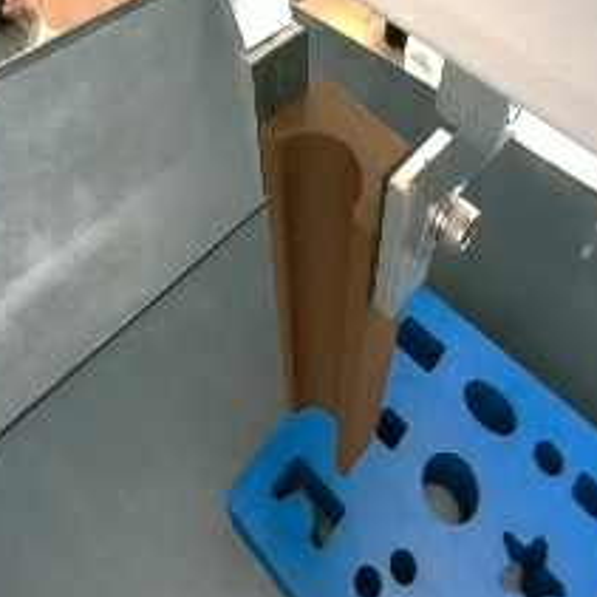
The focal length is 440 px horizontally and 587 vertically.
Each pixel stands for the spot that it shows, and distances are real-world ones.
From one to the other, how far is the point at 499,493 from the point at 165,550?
26.4 centimetres

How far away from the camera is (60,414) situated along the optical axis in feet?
1.366

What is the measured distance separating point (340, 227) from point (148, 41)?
1.366 ft

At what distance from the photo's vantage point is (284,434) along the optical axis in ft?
1.141

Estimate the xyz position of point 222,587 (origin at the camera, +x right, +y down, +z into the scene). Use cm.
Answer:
(-6.0, 16.9, 34.2)

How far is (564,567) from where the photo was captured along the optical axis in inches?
11.64

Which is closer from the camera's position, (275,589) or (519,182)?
(275,589)

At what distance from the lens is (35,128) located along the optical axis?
42.8 centimetres

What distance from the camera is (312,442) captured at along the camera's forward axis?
344 millimetres

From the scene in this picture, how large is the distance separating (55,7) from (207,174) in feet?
7.396

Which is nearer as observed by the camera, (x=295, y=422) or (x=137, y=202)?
(x=295, y=422)

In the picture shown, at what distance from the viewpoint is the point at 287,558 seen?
0.999ft

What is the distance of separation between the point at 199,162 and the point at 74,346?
0.196m

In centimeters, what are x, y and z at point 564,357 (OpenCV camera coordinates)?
(24.1, 4.0, 38.9)

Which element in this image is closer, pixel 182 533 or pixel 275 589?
pixel 275 589

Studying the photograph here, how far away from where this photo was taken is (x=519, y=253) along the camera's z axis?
389 mm

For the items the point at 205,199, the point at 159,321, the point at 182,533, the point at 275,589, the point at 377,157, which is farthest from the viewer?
the point at 205,199

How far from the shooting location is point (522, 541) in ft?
0.999

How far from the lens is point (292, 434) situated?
1.140ft

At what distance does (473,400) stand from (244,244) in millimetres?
277

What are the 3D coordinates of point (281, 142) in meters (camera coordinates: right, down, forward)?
(-0.005, -0.037, 0.140)

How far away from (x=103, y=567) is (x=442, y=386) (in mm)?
296

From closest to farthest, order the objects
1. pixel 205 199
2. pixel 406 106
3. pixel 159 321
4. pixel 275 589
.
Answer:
pixel 275 589
pixel 406 106
pixel 159 321
pixel 205 199
